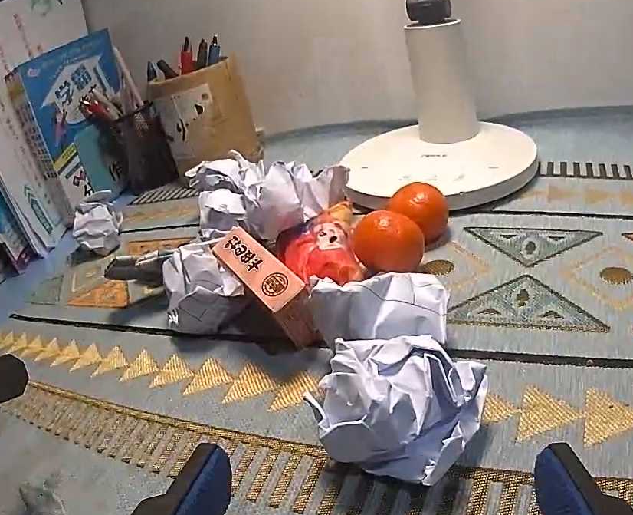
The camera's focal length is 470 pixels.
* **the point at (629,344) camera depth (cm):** 17.4
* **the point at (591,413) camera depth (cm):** 15.3
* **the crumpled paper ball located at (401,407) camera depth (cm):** 14.0
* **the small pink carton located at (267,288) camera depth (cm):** 21.0
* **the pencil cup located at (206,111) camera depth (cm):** 44.4
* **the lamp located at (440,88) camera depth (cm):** 35.1
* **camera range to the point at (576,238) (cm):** 25.0
